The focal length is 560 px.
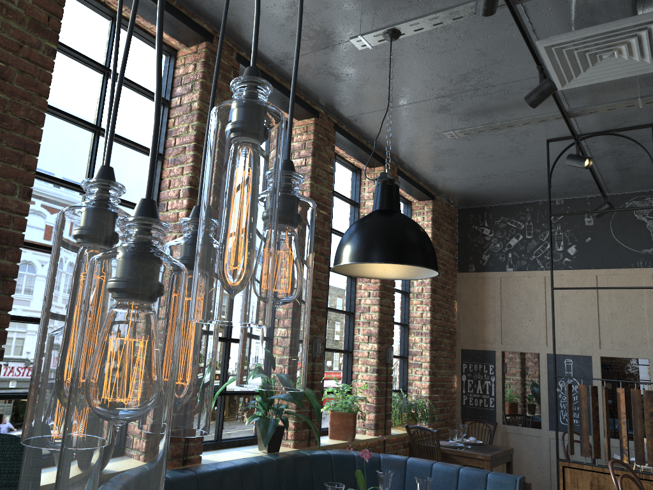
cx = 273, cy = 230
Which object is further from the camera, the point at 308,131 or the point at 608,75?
the point at 308,131

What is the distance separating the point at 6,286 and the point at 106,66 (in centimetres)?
140

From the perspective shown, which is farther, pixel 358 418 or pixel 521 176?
pixel 521 176

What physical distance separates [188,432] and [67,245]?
0.25 meters

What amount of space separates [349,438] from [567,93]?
2953 mm

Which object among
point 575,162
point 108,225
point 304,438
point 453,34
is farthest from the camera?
point 575,162

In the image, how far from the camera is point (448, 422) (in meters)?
6.09

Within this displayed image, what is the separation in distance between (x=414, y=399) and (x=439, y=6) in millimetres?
3752

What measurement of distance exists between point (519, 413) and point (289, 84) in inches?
170

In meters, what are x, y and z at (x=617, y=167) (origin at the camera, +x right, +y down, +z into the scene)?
(3.15, -0.58, 5.14)

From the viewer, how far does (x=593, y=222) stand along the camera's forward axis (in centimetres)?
592

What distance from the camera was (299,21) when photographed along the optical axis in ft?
2.33

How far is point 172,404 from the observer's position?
0.43 metres

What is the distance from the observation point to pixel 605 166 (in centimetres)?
515

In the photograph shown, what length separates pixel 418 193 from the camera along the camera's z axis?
5.98 meters

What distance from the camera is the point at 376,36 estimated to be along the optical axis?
3124 mm

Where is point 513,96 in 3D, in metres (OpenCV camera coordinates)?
(1.69, -0.95, 3.96)

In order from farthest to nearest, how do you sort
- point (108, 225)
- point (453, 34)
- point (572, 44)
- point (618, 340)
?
point (618, 340)
point (453, 34)
point (572, 44)
point (108, 225)

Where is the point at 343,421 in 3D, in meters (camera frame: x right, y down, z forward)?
(0.55, 1.48, 4.35)

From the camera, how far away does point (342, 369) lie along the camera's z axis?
491cm

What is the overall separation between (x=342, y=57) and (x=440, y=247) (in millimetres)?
3248

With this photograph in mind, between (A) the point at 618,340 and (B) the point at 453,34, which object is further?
(A) the point at 618,340

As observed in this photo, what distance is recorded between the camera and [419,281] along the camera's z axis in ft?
19.9
